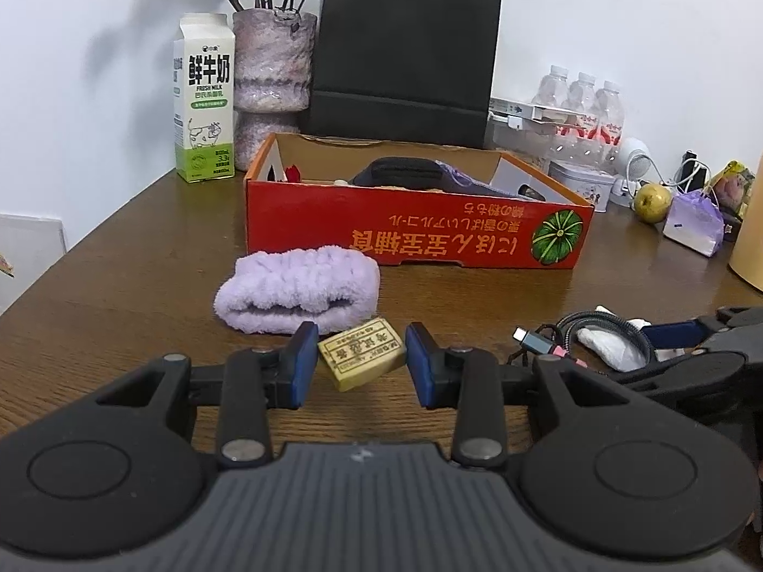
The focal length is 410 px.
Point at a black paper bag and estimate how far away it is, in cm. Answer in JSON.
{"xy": [406, 41], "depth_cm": 51.5}
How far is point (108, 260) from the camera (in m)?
0.305
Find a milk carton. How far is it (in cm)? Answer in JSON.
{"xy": [204, 49], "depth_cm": 45.4}
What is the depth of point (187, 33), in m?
0.442
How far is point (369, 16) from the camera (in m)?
0.501
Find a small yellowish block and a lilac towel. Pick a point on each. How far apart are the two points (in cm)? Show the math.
Small yellowish block: pixel (366, 351), depth ≈ 13.8 cm
Lilac towel: pixel (330, 286), depth ≈ 23.2 cm
Offset across the image ≈ 2.3 cm
Depth offset = 23.2 − 13.8 = 9.4 cm
Straight-line distance = √(offset across the image² + depth offset²) = √(2.3² + 9.4²) = 9.7 cm
